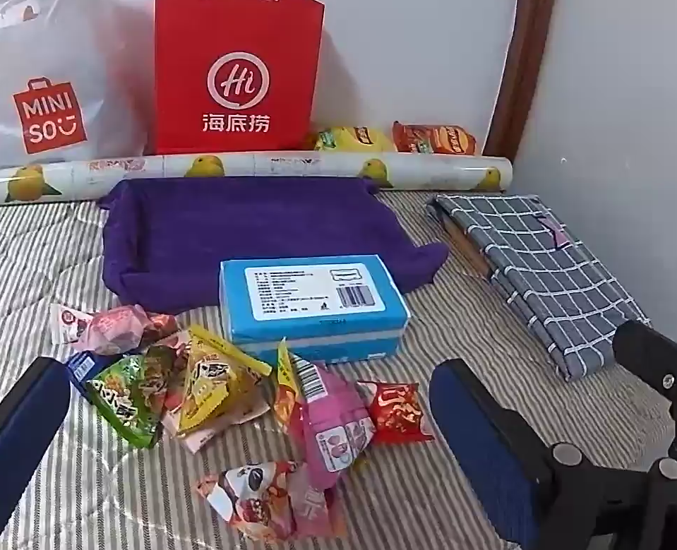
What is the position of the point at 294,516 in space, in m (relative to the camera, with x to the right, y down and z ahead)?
(-0.020, 0.149, 0.238)

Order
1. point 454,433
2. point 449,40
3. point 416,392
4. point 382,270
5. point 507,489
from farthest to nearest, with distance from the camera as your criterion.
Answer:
1. point 449,40
2. point 382,270
3. point 416,392
4. point 454,433
5. point 507,489

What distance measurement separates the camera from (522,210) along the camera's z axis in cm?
65.7

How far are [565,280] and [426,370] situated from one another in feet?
0.914

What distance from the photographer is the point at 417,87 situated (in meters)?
0.766

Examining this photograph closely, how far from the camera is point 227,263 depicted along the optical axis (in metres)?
0.381

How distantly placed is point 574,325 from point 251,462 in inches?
15.50

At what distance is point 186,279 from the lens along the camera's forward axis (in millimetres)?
388

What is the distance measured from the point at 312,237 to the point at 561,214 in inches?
21.50

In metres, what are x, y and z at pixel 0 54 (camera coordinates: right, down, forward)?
(-0.396, -0.266, 0.353)

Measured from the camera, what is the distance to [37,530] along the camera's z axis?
8.09 inches

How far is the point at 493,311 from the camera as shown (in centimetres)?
49.7

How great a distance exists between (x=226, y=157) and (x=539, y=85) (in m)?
0.652

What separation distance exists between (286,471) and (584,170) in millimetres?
746

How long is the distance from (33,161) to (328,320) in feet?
1.465

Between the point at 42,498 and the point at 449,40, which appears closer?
the point at 42,498

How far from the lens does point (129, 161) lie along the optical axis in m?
0.502

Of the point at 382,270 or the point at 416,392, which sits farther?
the point at 382,270

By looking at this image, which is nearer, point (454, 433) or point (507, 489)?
point (507, 489)

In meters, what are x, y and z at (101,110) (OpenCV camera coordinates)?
(-0.298, -0.211, 0.466)

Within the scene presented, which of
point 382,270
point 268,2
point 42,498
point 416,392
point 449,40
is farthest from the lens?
point 449,40

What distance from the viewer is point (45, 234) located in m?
0.442

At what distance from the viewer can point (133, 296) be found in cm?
36.4
